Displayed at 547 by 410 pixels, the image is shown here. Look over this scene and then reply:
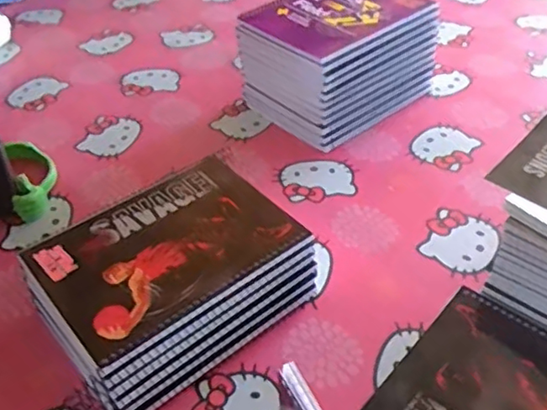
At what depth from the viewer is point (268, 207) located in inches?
20.33

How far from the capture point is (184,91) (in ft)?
2.69

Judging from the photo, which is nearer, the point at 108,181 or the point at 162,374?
the point at 162,374

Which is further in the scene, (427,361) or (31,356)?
(31,356)

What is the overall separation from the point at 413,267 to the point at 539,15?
60.0cm

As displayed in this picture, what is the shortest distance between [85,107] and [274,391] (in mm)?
490

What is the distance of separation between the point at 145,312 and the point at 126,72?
1.744 feet

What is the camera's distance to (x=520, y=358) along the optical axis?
0.44 m

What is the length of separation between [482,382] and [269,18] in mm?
489

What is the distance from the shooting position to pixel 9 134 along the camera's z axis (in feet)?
2.44

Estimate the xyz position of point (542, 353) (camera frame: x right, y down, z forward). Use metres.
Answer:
(0.199, 0.110, 0.436)

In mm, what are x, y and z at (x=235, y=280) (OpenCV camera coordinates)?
(-30, 59, 471)

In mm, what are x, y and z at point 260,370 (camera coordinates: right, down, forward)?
(-10, 135, 491)

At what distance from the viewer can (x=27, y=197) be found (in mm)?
629

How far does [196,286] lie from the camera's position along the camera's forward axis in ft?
1.53

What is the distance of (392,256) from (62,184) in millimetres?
379

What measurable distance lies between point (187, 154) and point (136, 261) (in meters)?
0.26

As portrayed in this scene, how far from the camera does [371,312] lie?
0.52 meters

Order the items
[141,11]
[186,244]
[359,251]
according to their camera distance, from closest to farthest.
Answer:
[186,244]
[359,251]
[141,11]

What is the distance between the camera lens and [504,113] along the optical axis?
74.2 centimetres

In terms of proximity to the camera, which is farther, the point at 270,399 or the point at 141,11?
the point at 141,11

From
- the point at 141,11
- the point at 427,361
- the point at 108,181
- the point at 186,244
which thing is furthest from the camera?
the point at 141,11

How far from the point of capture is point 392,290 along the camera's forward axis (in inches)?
21.40
